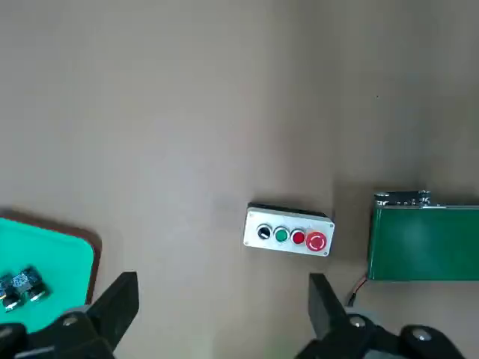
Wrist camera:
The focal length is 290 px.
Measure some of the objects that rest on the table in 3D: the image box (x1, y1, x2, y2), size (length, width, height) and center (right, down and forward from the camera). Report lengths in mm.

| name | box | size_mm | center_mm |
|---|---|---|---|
| push button control box | [243, 203, 335, 257] | [169, 77, 85] | [96, 96, 585] |

